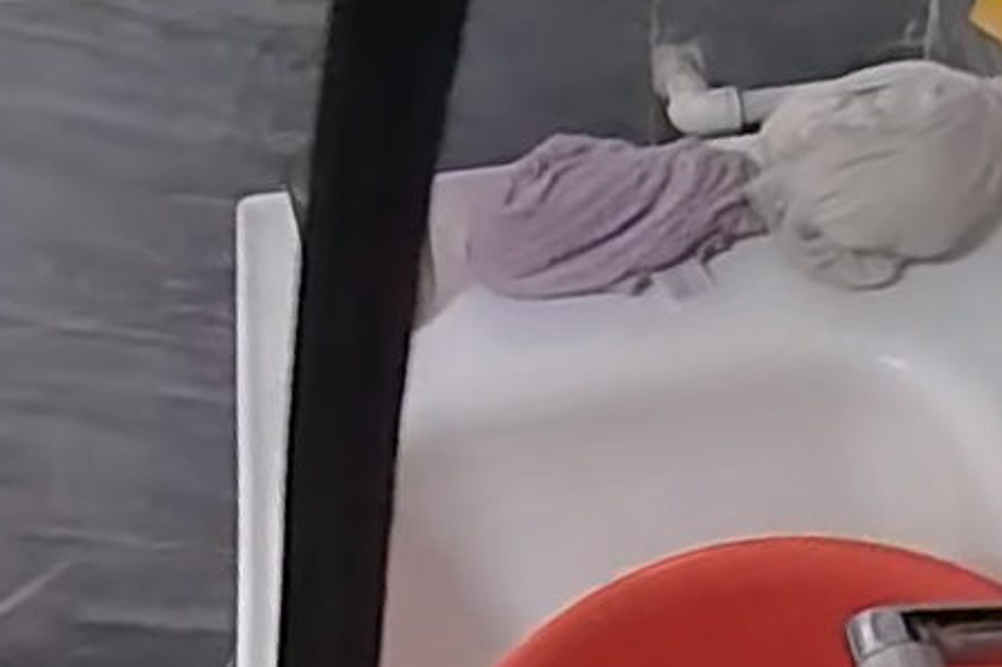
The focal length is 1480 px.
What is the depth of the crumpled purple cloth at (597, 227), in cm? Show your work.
Opposite edges: (469, 227), (763, 227)
Actual size ~ 18.2 cm
Size in the image = 763 - 469 = 294 px
Depth = focal length * actual size / size in the image = 1480 * 18.2 / 294 = 91.6 cm
